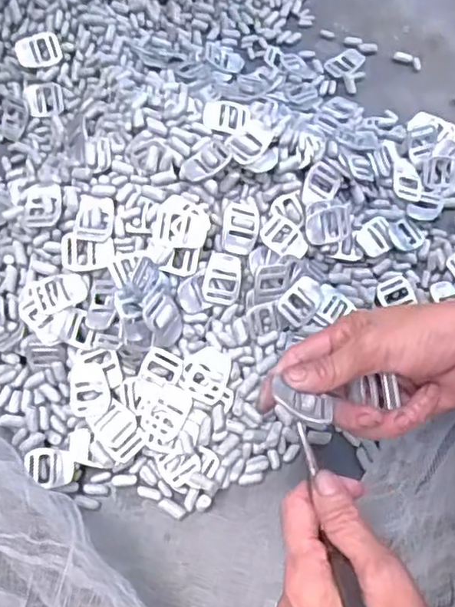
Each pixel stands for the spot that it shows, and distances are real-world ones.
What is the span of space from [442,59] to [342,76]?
10.3 centimetres

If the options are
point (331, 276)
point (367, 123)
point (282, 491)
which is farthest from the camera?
point (367, 123)

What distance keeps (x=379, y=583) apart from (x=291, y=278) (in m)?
0.26

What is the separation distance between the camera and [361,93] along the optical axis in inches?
23.11

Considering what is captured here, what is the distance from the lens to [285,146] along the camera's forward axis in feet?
1.59

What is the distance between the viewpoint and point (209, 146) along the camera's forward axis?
472mm

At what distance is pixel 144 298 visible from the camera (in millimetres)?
439

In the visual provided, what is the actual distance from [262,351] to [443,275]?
17.4 centimetres

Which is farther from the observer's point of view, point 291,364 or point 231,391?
point 231,391

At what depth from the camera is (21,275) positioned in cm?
47.1

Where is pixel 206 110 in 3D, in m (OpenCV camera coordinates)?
(-0.017, -0.156, 0.489)

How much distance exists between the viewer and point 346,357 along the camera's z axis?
0.34 meters

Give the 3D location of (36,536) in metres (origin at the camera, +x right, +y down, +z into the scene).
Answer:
(-0.116, 0.141, 0.359)

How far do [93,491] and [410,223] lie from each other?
0.34m

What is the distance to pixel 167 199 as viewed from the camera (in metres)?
0.46

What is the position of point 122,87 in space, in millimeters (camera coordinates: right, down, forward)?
(-90, -185, 516)

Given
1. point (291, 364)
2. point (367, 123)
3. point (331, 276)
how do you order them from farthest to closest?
point (367, 123) → point (331, 276) → point (291, 364)

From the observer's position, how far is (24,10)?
0.54 metres

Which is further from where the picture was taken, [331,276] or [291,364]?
[331,276]

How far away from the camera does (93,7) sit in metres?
0.55

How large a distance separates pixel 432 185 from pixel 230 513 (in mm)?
338

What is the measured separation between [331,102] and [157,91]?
16.7 centimetres

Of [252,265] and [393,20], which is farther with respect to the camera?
[393,20]
